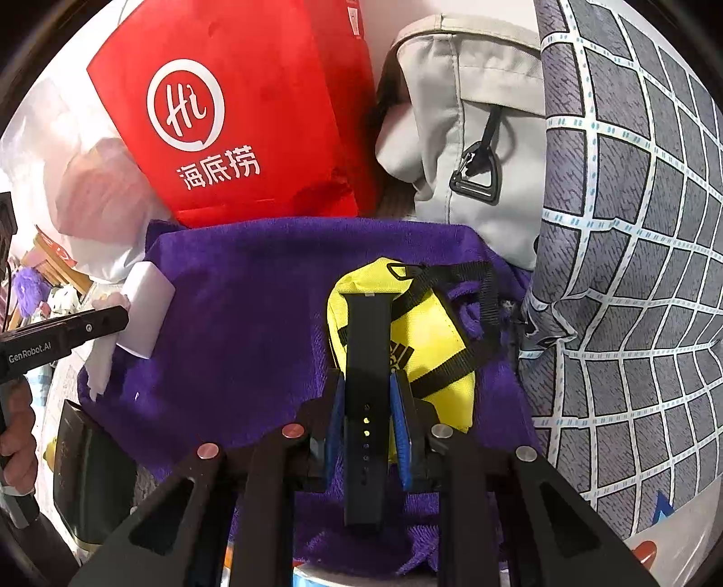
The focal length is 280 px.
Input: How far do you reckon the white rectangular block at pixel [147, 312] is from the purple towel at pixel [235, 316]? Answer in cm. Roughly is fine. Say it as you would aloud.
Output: ten centimetres
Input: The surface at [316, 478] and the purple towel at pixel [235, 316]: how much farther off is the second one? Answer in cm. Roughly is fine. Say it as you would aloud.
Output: fourteen centimetres
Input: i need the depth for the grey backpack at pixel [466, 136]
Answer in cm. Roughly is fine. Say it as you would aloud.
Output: fourteen centimetres
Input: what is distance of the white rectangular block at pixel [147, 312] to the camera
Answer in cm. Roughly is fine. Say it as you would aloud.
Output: twenty centimetres
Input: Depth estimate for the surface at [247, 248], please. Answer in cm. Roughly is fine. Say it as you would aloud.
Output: twenty-three centimetres
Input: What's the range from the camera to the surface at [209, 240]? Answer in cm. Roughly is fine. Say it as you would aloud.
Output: twenty-three centimetres
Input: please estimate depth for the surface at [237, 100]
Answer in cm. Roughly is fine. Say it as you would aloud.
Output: thirteen centimetres
